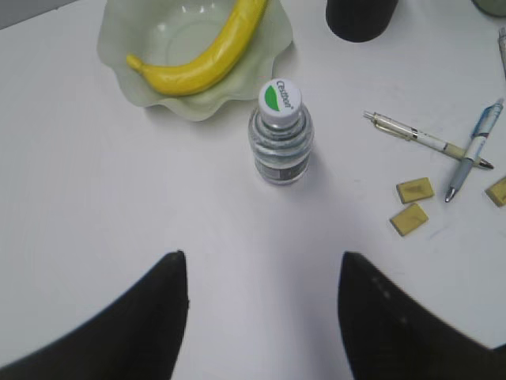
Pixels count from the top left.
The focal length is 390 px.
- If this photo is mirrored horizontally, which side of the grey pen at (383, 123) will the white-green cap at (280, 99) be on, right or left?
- right
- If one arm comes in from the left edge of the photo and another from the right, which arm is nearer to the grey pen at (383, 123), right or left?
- right
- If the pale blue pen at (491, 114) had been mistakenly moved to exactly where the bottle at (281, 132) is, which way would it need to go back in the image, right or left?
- right
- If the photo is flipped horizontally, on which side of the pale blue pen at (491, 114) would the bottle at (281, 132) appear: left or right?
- right
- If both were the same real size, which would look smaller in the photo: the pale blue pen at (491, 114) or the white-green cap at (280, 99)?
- the pale blue pen
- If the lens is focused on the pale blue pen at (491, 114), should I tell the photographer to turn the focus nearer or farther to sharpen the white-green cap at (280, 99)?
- nearer
